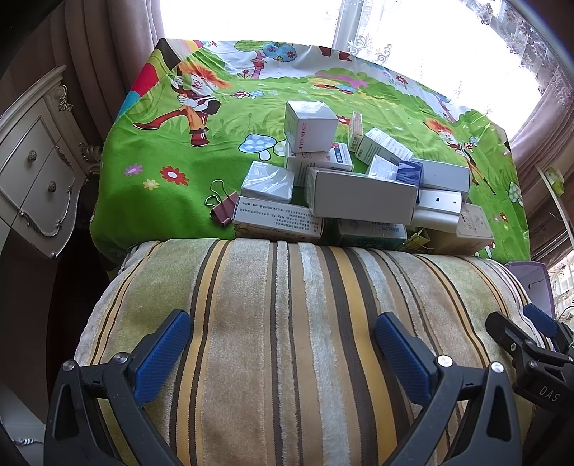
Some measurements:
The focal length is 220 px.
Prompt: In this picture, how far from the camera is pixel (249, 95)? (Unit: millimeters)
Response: 347 millimeters

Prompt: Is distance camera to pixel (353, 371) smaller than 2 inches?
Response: no

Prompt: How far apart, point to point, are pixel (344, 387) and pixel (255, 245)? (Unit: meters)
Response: 0.108 meters

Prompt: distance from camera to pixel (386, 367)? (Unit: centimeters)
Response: 8.8 centimeters

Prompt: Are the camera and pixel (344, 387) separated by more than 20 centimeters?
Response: no

